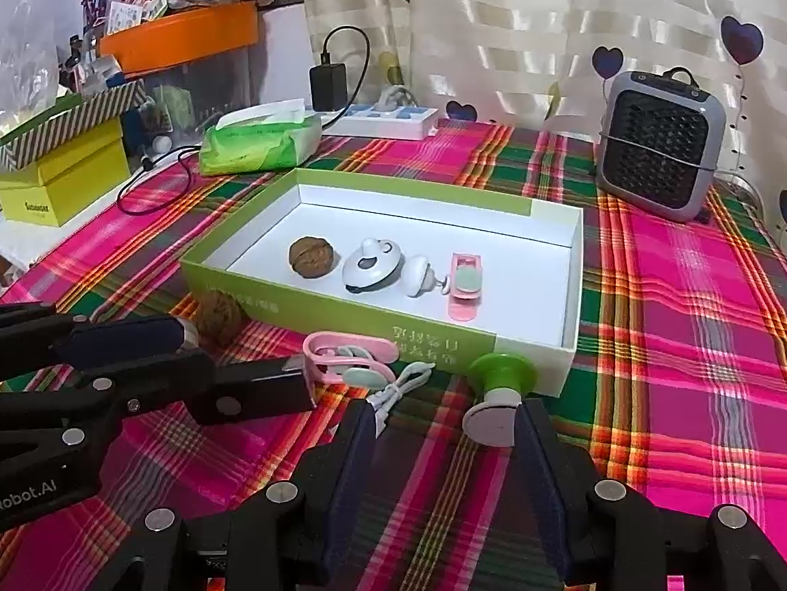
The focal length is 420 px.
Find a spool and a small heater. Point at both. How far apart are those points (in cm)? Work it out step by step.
Spool: pixel (502, 378), depth: about 18.5 cm
Small heater: pixel (662, 134), depth: about 32.5 cm
Offset in the image plane: about 25.7 cm
Depth offset = 32.5 - 18.5 = 14.0 cm
Total distance = sqrt(offset in the image plane^2 + depth offset^2) = sqrt(25.7^2 + 14.0^2) = 29.3 cm
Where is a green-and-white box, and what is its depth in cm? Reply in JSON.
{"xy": [529, 245], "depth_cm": 31.0}
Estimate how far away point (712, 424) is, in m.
0.188
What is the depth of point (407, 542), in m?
0.150
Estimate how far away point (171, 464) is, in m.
0.165
